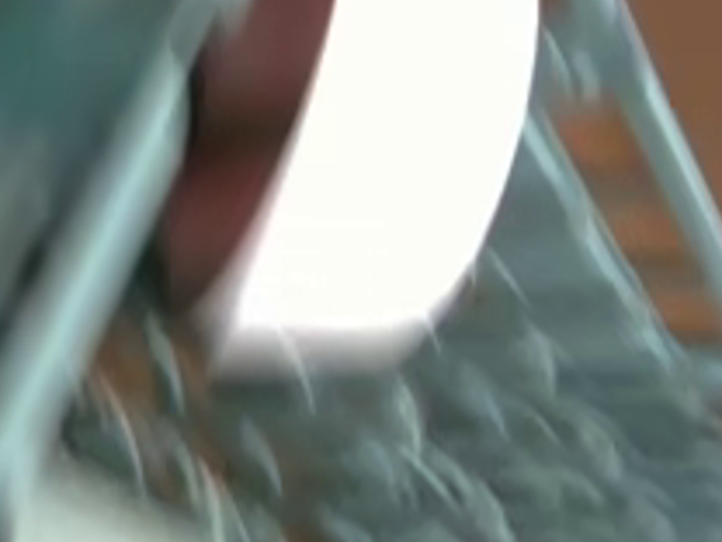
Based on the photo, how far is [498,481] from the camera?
0.45 metres

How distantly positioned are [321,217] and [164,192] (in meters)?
0.03

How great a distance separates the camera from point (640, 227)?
0.46 m

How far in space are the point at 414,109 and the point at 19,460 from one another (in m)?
0.10

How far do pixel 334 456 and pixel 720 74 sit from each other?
33.4cm

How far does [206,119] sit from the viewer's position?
20.0cm

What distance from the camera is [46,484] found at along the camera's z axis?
0.16 meters

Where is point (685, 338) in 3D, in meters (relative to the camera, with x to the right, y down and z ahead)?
(0.133, 0.030, 0.502)

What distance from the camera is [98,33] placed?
206mm

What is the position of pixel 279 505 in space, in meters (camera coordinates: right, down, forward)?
(-0.026, 0.075, 0.357)

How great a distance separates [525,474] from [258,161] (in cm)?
29.2

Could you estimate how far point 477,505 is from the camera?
438mm

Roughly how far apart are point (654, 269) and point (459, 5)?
10.82 inches

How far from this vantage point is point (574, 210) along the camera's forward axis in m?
0.45

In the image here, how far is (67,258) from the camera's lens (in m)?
0.17

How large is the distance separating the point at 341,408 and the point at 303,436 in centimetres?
2.1

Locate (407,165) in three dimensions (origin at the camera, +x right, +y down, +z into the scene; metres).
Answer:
(0.008, -0.019, 0.215)

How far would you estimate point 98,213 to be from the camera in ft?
0.58
